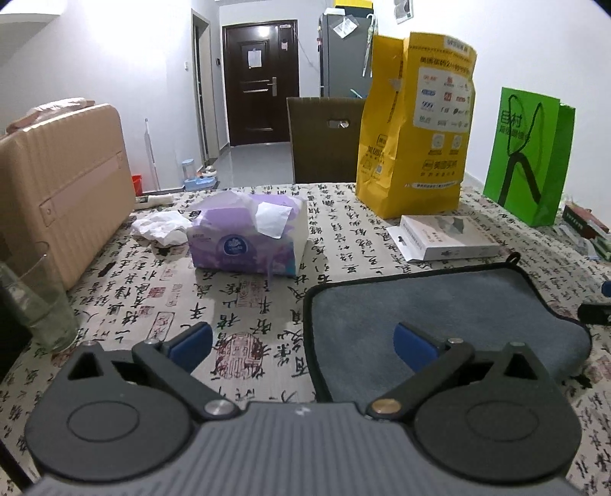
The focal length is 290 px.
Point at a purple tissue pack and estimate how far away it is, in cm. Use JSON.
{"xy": [240, 231], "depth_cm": 29.9}
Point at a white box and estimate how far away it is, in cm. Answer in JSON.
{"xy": [421, 238], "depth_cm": 35.0}
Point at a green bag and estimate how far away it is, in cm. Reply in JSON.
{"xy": [531, 152], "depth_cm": 39.6}
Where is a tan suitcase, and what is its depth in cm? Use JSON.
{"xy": [67, 188], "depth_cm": 27.2}
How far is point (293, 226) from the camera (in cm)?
30.6
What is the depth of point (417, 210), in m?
0.44
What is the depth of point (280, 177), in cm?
293.3
